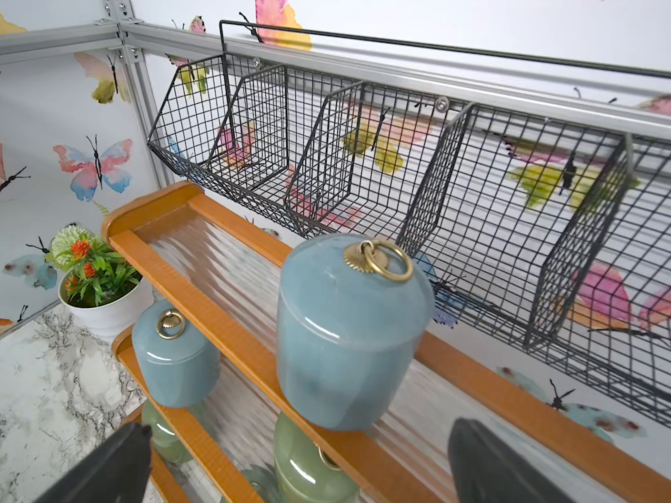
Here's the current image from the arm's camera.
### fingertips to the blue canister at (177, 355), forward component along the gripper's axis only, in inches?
6 in

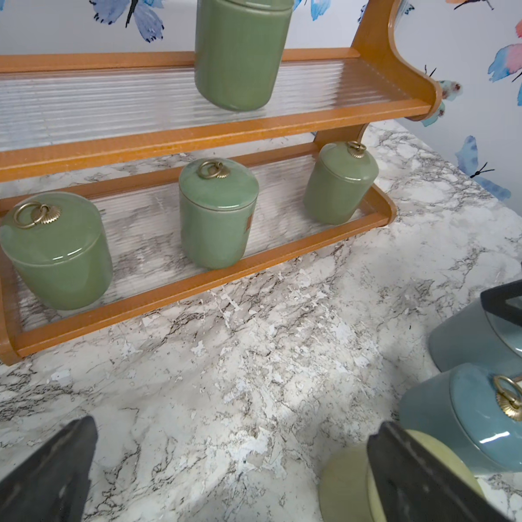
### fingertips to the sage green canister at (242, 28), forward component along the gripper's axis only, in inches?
8 in

